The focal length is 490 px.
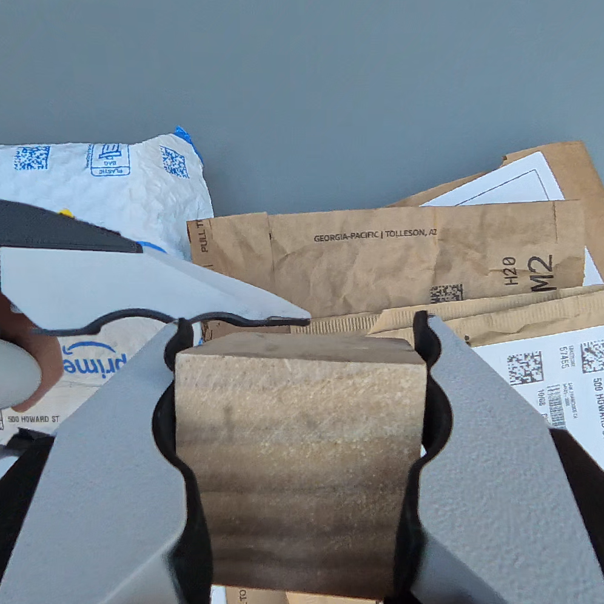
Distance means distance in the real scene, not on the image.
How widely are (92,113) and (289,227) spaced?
0.205 meters

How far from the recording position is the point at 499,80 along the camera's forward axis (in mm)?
385

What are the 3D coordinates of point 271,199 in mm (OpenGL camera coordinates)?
(-22, 71, -372)

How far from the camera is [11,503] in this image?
0.243 feet

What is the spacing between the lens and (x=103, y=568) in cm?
6.3

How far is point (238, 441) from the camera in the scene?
0.097m

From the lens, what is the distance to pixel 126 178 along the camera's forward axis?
0.973 feet

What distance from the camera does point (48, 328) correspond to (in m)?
0.150

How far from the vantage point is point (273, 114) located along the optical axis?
0.387 m

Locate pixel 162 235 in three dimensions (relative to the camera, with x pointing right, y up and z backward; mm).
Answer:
(-85, 37, -304)

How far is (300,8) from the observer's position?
1.329 ft

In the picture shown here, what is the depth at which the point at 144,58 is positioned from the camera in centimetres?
40.2

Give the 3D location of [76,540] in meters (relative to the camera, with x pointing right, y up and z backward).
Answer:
(-0.033, -0.035, -0.068)
